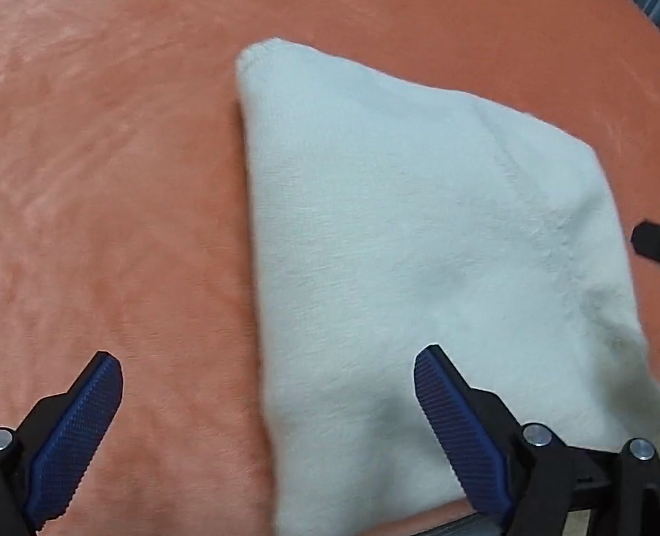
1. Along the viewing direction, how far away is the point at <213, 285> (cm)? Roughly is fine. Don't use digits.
Twenty-three centimetres.
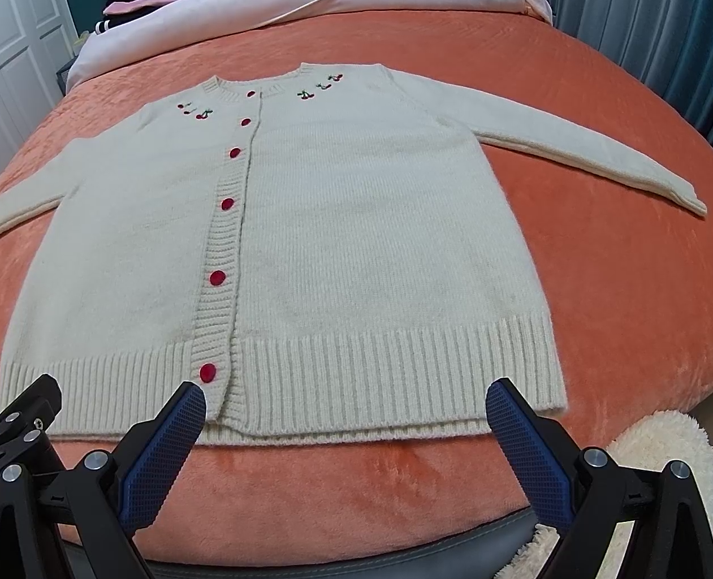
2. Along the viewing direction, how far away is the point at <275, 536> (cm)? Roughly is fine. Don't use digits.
Seventeen centimetres.
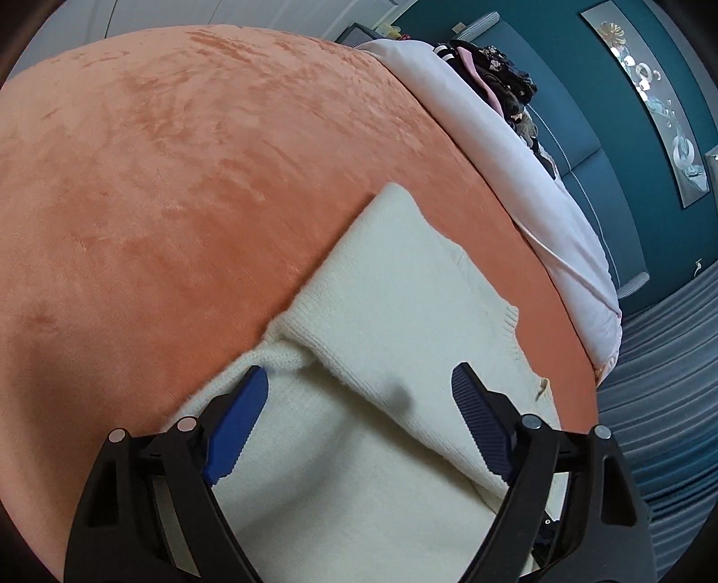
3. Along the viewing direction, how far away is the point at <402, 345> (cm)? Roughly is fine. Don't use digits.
Fifteen centimetres.
